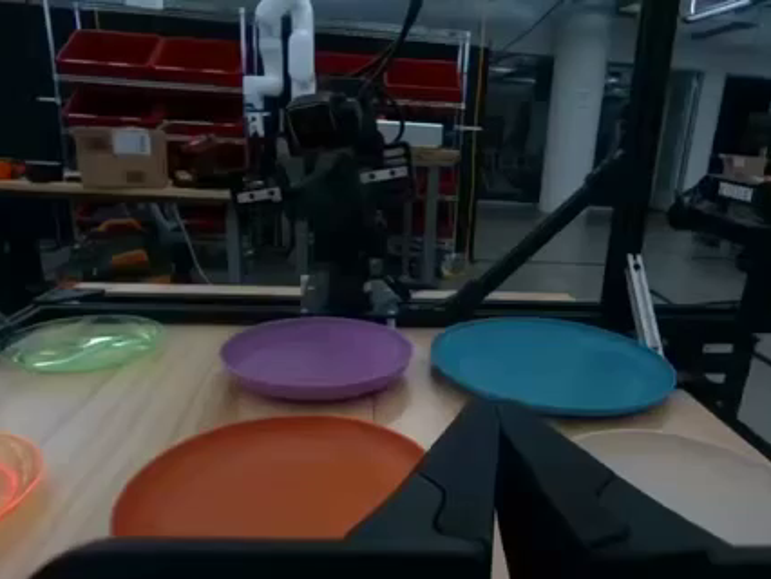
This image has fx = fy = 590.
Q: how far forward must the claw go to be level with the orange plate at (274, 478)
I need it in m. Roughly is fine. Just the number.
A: 0.27
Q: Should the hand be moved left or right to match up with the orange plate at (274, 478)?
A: left
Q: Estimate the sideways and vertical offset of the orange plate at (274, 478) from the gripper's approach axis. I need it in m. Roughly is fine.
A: 0.14 to the left and 0.19 down
